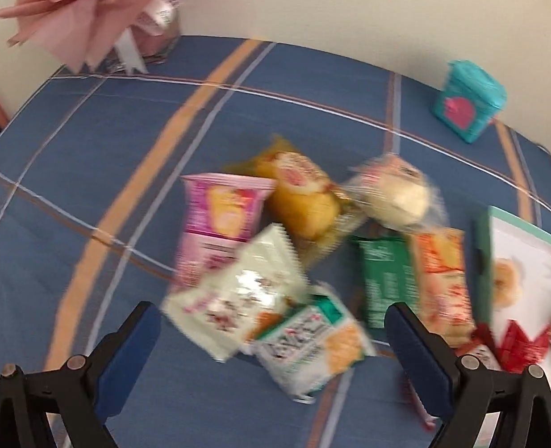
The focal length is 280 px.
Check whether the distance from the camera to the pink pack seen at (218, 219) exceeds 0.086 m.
Yes.
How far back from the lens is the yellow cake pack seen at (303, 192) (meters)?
It's roughly 0.19 m from the lens.
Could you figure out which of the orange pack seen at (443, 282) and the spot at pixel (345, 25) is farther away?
My answer is the spot at pixel (345, 25).
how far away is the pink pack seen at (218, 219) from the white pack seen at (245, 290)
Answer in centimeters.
Roughly 5 cm in a straight line.
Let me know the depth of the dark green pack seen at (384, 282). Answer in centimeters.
About 18 cm from the camera.
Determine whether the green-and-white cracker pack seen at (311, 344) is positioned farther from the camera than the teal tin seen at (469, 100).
No.
